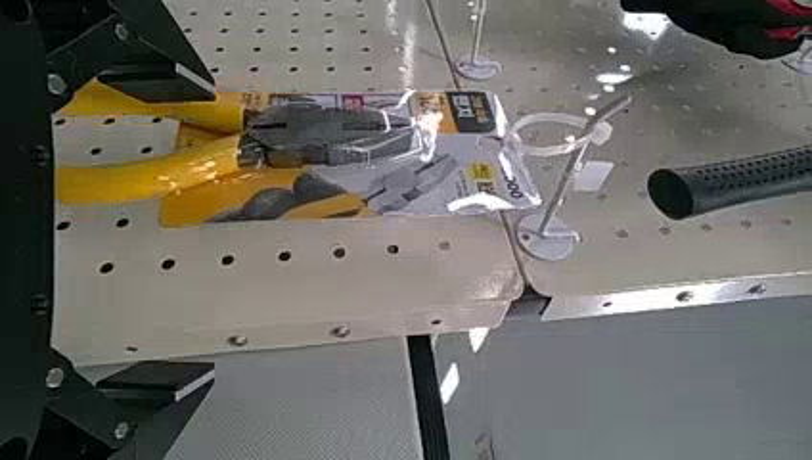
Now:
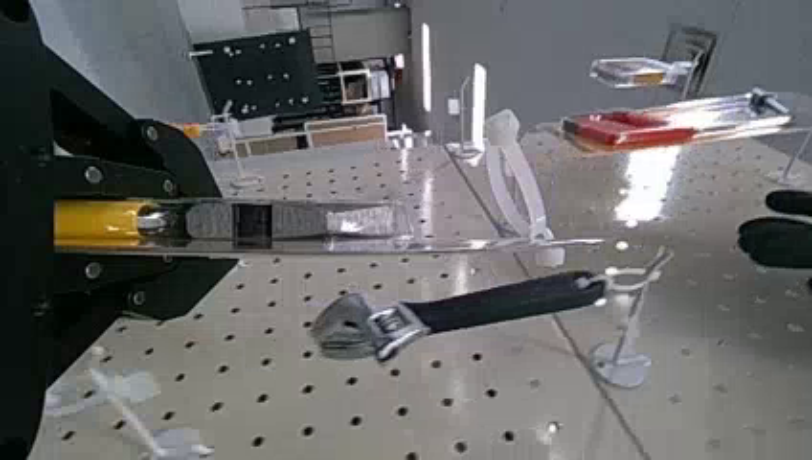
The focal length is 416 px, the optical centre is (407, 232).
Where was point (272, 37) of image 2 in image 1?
out of view
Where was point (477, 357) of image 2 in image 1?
[366, 51]
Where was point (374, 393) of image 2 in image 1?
[274, 58]
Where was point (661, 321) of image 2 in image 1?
[526, 50]
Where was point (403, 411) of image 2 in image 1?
[294, 70]
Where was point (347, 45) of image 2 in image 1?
out of view
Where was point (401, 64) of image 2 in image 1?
out of view
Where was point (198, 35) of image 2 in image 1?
out of view
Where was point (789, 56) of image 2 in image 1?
out of view
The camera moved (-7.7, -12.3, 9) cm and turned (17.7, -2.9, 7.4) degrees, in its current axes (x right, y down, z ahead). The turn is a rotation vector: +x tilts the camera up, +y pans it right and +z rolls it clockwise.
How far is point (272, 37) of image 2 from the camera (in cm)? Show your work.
In image 1: out of view, so can't triangulate
Estimated depth: about 396.2 cm
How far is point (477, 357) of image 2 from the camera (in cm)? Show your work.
In image 1: (366, 51)
Lens distortion: small
Corrected for the turn = (366, 51) rotated by (-17.7, 2.9, -7.4) degrees = (376, 195)
Shift in y = 195 - 357 = -162 px
Pixels from centre = 195 - 232 = -37 px
Depth = (focal length * move down - pixels from centre * move ahead) / shift = (416 * (-12.3) - (-37) * 9) / (-162) = (-5116.8 - (-333)) / (-162) = -4783.8 / (-162) = 29.5 cm
